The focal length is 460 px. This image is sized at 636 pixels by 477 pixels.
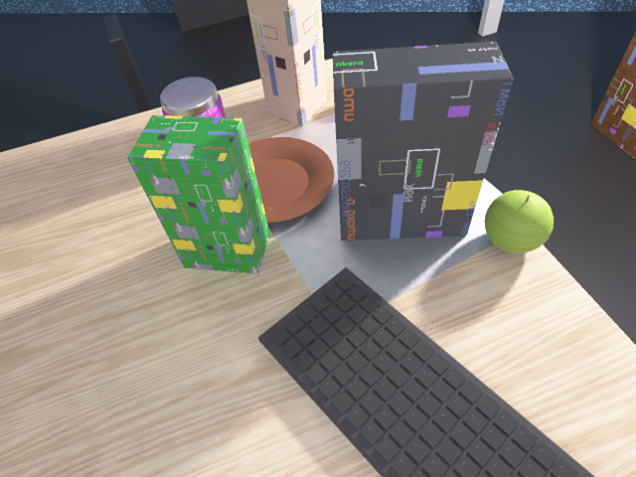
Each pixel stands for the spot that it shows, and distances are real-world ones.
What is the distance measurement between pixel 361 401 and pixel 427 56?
1.085 feet

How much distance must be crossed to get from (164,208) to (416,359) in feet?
0.986

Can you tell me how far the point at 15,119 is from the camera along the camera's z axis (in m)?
2.399

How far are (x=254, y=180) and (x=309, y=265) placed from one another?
0.406 feet

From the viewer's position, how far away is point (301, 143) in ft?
2.229

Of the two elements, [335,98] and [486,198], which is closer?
[335,98]

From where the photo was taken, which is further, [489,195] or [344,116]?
[489,195]

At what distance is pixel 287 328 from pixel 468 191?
0.248 m

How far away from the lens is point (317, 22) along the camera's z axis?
650mm

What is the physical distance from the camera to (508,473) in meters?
0.389

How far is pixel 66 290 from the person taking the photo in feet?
1.837

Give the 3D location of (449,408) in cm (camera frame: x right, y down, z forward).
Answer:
(12.2, 15.8, 42.7)

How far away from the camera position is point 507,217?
50.7cm

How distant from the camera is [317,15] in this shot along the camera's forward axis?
2.110 feet

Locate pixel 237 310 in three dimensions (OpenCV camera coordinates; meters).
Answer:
(-0.093, 0.082, 0.526)

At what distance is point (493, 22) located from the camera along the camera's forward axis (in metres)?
2.543

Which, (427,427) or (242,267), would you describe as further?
(242,267)
